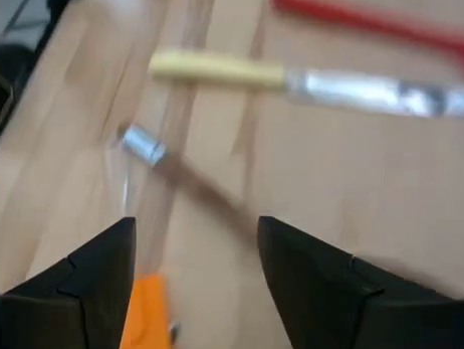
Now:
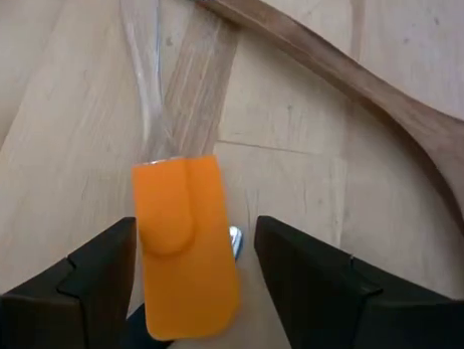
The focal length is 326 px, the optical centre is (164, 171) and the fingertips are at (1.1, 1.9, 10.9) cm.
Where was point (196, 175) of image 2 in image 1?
[147, 288]
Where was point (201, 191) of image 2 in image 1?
[150, 301]
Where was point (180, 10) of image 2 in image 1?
[141, 168]
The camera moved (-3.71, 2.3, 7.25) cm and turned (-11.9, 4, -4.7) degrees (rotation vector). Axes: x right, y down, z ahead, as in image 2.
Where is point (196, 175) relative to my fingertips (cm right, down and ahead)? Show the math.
Match in image 1: (147, 288)
Lens distortion: small
With the camera's turn undone = (147, 288) rotated by (11.9, -4, 4.7) degrees = (119, 214)
Shift in x = 119 - 196 = -77 px
Pixels from centre = 119 - 164 = -45 px
Depth = (focal length * move right - pixels from centre * move ahead) / shift = (326 * (-3.71) - (-45) * 7.25) / (-77) = (-1209.46 - (-326.25)) / (-77) = -883.21 / (-77) = 11.5 cm
Right of the camera = (x - centre x) * depth / focal length = (196 - 164) * 11.5 / 326 = 1.1 cm
Down from the camera = (y - centre y) * depth / focal length = (175 - 171) * 11.5 / 326 = 0.1 cm
Offset = (right, down, depth) - fingertips = (1.1, 0.1, 11.5) - (1.1, 1.9, 10.9) = (0.0, -1.8, 0.6) cm
Between the fingers? maybe
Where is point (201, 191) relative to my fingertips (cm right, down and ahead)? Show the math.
Match in image 1: (150, 301)
Lens distortion: small
With the camera's turn undone = (150, 301) rotated by (11.9, -4, 4.7) degrees = (121, 226)
Shift in x = 121 - 201 = -80 px
Pixels from centre = 121 - 164 = -43 px
Depth = (focal length * move right - pixels from centre * move ahead) / shift = (326 * (-3.71) - (-43) * 7.25) / (-80) = (-1209.46 - (-311.75)) / (-80) = -897.71 / (-80) = 11.2 cm
Right of the camera = (x - centre x) * depth / focal length = (201 - 164) * 11.2 / 326 = 1.3 cm
Down from the camera = (y - centre y) * depth / focal length = (191 - 171) * 11.2 / 326 = 0.7 cm
Offset = (right, down, depth) - fingertips = (1.3, 0.7, 11.2) - (1.1, 1.9, 10.9) = (0.2, -1.2, 0.3) cm
Between the fingers? maybe
